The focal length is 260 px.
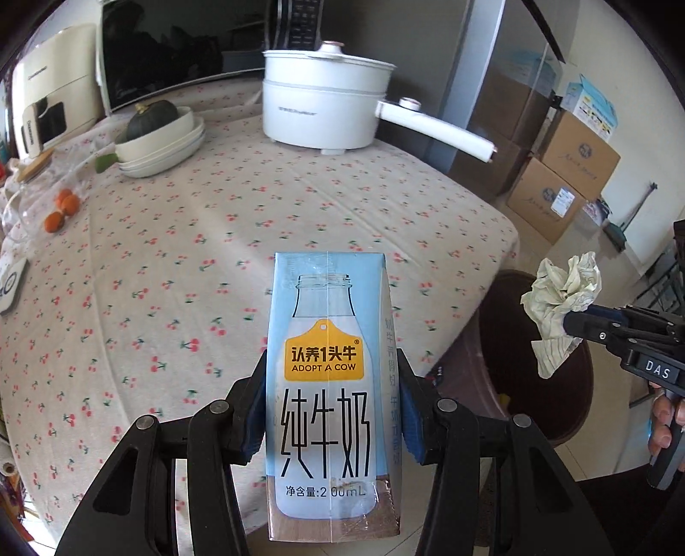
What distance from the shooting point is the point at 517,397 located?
39.4 centimetres

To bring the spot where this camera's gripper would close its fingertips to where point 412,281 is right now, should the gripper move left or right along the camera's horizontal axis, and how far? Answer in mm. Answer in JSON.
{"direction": "right", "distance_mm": 74}

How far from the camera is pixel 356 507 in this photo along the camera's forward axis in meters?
0.062

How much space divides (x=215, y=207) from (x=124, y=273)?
132mm

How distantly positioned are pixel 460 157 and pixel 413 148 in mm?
120

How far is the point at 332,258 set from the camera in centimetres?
11.1

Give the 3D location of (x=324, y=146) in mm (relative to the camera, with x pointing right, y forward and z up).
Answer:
(-17, 382, 230)

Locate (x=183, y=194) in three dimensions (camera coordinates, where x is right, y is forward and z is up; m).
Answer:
(-0.203, 0.293, 0.126)

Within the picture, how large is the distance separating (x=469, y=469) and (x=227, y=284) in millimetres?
223

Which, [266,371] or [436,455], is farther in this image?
[266,371]

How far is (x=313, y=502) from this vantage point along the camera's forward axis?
6.3cm

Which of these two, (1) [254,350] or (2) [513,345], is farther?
(2) [513,345]

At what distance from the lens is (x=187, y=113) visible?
0.300 m

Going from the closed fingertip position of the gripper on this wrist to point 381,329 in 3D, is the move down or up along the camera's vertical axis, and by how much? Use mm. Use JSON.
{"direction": "up", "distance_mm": 20}

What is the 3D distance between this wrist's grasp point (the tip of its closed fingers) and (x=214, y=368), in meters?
0.106

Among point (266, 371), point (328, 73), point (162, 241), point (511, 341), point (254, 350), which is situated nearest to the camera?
point (266, 371)

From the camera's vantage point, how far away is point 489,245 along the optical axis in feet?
0.989

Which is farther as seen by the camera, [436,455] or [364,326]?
[364,326]

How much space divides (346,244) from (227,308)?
0.130 meters

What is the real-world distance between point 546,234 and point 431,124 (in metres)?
1.073

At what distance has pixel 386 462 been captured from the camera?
71mm

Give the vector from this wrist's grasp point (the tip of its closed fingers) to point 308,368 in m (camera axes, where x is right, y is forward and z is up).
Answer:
(-0.009, -0.045, 0.008)

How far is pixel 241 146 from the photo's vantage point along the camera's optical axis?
39.0cm

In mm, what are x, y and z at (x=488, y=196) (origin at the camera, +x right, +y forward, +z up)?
(632, 900, 379)

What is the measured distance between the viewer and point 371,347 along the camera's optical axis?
90 mm

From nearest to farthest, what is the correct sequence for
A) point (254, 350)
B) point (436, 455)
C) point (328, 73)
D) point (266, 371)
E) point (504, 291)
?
1. point (436, 455)
2. point (266, 371)
3. point (254, 350)
4. point (328, 73)
5. point (504, 291)

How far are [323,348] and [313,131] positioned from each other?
381mm
